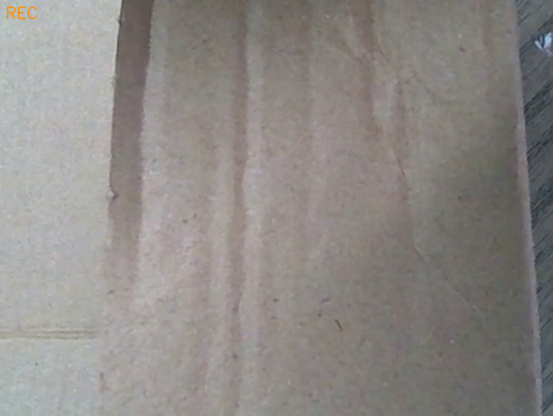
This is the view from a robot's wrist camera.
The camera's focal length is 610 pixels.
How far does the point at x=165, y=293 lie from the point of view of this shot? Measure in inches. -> Roughly 2.9 in
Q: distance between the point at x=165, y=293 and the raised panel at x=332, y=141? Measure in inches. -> Roughly 1.0 in
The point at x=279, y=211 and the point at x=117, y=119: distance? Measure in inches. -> Roughly 0.9 in
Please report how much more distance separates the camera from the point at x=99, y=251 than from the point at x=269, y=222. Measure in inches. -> Roughly 3.8 in
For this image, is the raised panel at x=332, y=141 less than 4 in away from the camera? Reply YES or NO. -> YES
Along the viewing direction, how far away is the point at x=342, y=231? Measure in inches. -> Roughly 2.7 in
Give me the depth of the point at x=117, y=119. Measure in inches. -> Roughly 2.9 in
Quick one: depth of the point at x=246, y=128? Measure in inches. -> Roughly 2.8 in
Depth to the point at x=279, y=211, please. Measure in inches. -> Roughly 2.8 in
